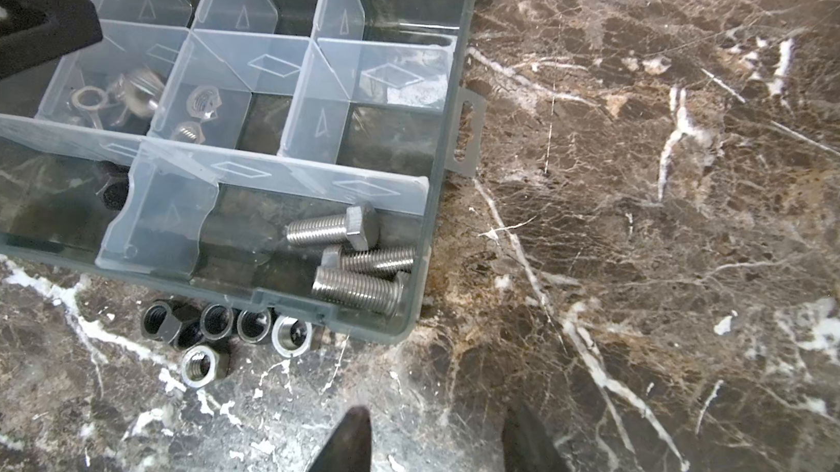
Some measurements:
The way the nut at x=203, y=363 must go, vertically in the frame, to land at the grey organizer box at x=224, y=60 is up.
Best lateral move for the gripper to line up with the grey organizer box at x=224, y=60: left.
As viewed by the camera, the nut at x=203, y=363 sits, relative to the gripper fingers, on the left.
